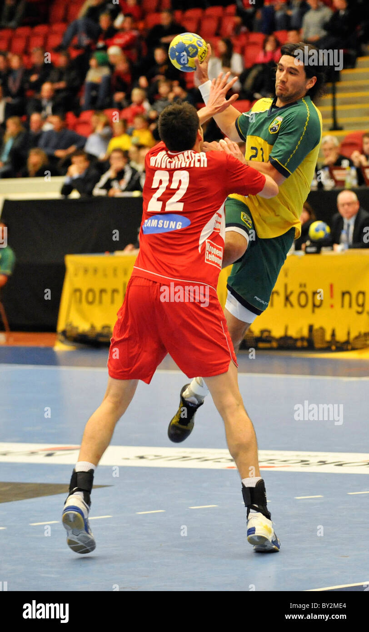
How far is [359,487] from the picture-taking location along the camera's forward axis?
573 cm

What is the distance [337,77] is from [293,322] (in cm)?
775

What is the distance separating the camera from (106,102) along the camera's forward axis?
1994 cm

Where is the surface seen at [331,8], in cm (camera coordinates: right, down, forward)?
(282, -592, 1903)

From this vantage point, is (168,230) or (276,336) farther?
(276,336)

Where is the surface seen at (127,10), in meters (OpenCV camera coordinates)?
(-1.27, -6.79, 21.98)

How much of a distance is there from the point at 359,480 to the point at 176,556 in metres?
1.88

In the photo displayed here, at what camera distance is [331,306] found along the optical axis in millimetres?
12328

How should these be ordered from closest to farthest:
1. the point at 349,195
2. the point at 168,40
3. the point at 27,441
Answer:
the point at 27,441, the point at 349,195, the point at 168,40

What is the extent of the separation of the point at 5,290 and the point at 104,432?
39.3 ft

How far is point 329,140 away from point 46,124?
7.26 meters

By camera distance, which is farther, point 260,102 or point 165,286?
point 260,102

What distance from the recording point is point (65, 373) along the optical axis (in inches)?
442

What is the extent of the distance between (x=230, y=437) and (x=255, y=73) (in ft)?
44.5

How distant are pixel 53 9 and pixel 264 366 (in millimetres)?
16178

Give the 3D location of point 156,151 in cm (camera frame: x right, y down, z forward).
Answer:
(-13, -79, 473)

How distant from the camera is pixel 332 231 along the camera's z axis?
513 inches

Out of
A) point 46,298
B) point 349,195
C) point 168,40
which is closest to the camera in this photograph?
point 349,195

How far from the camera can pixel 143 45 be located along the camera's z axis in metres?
20.7

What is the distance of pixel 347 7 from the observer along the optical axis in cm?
1786

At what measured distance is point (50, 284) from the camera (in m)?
15.6

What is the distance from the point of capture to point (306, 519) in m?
5.06

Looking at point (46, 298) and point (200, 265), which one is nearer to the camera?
point (200, 265)
